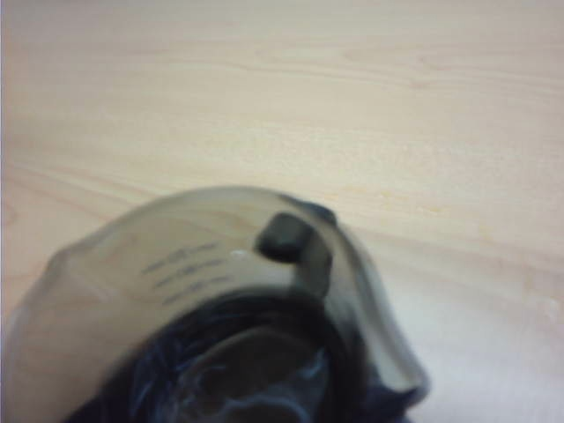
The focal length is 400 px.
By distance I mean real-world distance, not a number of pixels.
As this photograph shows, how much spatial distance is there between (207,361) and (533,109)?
0.186 metres

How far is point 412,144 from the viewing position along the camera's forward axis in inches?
7.43

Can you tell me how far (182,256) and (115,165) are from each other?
0.286 feet

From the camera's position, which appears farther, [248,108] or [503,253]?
[248,108]

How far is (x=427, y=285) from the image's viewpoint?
5.23 inches

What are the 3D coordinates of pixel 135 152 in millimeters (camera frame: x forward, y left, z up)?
(222, 84, 32)

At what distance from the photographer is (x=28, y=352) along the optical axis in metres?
0.136

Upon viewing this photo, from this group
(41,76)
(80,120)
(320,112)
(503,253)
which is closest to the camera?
(503,253)

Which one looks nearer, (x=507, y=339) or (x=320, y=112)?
(x=507, y=339)

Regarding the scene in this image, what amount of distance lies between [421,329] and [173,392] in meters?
0.076

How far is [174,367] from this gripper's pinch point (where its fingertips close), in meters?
0.038

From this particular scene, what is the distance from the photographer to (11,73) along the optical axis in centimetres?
34.8

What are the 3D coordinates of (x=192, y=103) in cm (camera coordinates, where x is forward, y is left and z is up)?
(25.5, 6.0, 6.8)

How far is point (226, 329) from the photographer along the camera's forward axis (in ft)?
0.425

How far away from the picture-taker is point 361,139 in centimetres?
19.9

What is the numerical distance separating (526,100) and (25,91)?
0.345 m

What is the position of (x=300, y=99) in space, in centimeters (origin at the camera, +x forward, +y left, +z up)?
(23.7, -0.8, 6.6)

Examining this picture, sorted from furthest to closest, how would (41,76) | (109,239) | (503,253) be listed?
(41,76) → (109,239) → (503,253)

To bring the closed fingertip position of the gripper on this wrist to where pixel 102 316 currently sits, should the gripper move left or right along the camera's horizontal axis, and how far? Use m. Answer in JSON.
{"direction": "left", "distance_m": 0.057}

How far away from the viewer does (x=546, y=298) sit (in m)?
0.123

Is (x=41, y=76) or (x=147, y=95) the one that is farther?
(x=41, y=76)

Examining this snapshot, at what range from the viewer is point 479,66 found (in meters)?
0.233

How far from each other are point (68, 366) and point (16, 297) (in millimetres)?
47

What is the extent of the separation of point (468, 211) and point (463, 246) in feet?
0.059

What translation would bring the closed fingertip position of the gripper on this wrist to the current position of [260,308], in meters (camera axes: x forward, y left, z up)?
(0.037, 0.000, 0.005)

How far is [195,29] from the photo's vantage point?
35.8cm
